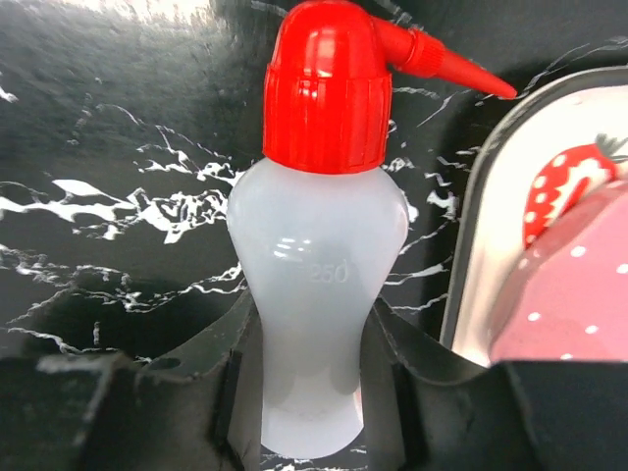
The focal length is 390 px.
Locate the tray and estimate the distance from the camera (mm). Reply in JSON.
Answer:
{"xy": [502, 165], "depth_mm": 161}

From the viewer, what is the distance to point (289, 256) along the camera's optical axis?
0.303 ft

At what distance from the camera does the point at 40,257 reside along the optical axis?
0.560ft

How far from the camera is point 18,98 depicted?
138mm

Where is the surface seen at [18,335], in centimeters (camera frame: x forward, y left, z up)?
(19.1, 15.1, -4.8)

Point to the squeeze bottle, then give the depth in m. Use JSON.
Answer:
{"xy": [314, 265], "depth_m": 0.093}

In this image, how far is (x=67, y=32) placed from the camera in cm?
13.0

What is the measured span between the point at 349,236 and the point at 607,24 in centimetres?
15.1

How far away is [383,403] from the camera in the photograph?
7.9cm

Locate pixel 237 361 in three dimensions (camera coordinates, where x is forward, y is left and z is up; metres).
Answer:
(0.078, 0.016, -0.025)

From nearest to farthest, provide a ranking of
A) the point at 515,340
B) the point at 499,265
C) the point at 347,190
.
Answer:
1. the point at 347,190
2. the point at 499,265
3. the point at 515,340

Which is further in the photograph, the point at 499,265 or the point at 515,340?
the point at 515,340

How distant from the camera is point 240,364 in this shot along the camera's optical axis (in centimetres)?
8.0

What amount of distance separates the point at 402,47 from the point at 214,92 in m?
0.08

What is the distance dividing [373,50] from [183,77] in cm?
8.6

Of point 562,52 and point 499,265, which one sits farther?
point 499,265

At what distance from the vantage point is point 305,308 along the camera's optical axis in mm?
100

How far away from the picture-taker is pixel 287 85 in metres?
0.08

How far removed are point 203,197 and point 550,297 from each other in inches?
7.47
